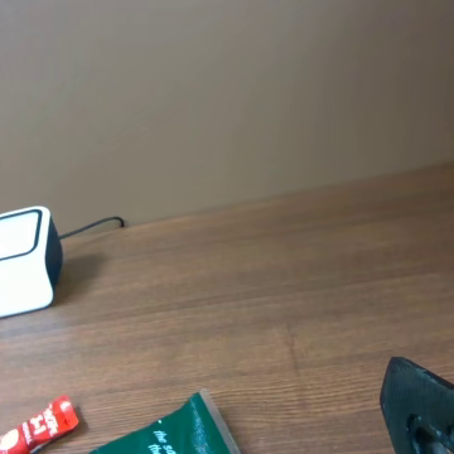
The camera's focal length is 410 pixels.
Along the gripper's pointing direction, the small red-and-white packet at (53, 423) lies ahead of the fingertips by 14.8 cm.
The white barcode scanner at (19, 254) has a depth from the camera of 47.2 cm.
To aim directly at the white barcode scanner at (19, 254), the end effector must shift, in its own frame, down.
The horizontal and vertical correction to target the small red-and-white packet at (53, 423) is 10.2 cm left and 19.6 cm down.
